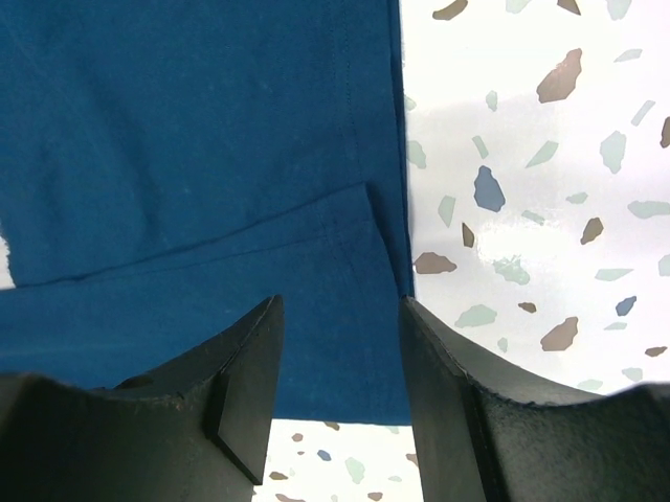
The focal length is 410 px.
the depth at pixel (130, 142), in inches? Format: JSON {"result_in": 8.7}
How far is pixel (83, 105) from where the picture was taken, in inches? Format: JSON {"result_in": 8.6}
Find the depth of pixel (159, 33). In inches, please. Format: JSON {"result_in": 7.8}
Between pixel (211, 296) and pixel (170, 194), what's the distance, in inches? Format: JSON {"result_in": 2.4}
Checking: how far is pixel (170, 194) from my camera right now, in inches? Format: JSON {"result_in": 8.9}
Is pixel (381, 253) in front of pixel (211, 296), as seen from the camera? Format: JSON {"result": true}
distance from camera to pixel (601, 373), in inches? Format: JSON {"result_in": 8.0}
